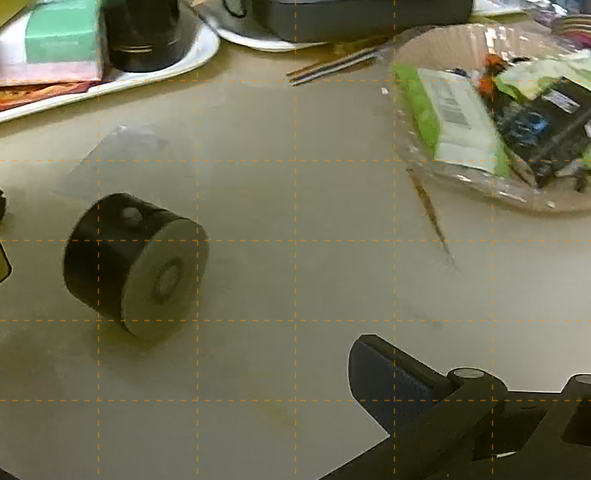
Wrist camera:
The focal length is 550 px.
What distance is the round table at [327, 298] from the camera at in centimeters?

29 cm

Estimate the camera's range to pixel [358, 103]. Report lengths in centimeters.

42 cm

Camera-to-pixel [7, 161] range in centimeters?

35 cm

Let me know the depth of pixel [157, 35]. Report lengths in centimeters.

42 cm

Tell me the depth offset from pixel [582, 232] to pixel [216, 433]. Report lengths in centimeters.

-10 cm

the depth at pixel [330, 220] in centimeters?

33 cm

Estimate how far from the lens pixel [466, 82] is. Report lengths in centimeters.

39 cm

